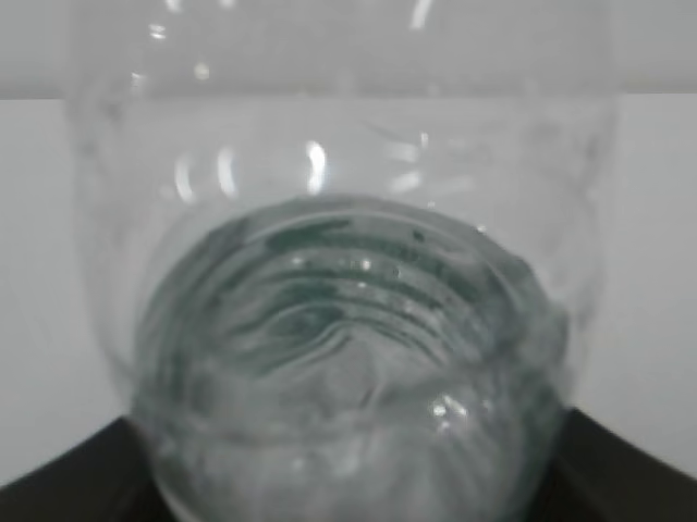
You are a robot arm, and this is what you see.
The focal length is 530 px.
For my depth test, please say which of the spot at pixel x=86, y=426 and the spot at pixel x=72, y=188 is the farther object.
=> spot at pixel x=72, y=188
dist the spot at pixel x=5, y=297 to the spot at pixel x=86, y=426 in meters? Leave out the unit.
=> 0.088
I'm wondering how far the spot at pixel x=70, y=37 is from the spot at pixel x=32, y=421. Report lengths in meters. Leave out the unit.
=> 0.311
